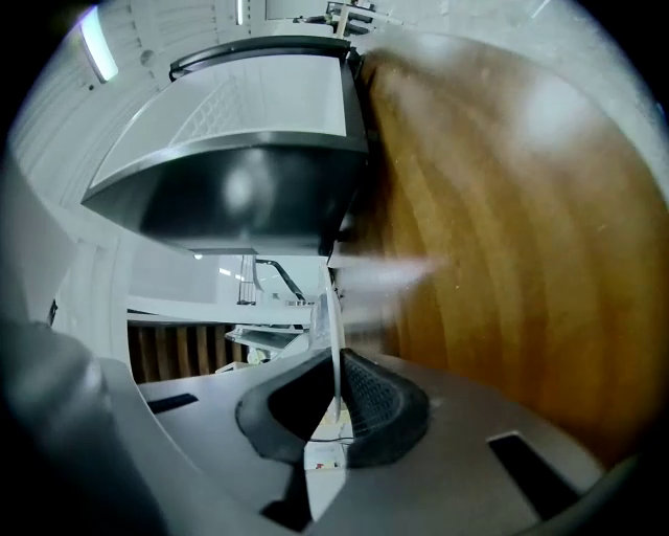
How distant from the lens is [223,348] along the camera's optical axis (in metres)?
2.108

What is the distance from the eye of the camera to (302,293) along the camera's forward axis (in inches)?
63.65

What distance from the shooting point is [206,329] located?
1.943 meters

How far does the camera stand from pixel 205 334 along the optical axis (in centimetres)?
189.8

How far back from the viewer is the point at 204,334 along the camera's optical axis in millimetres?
1892

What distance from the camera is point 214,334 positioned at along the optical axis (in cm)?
213.5

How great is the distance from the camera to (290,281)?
1.513m

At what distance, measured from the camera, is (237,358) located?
7.568 feet

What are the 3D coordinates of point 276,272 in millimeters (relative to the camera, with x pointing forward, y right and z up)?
(1484, -566, -29)

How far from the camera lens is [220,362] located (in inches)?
79.94
